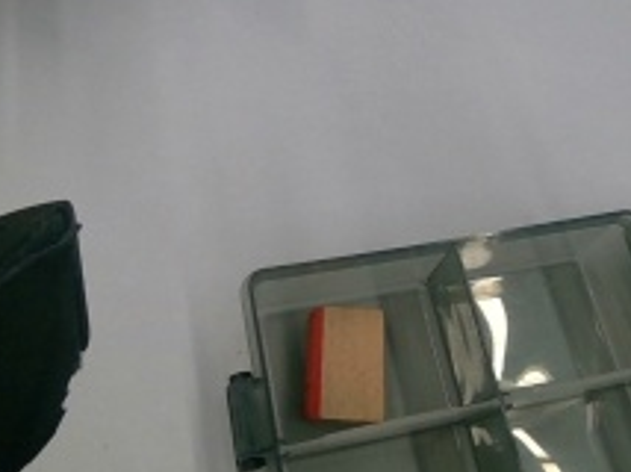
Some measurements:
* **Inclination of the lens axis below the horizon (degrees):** 68
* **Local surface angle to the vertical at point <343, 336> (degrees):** 85
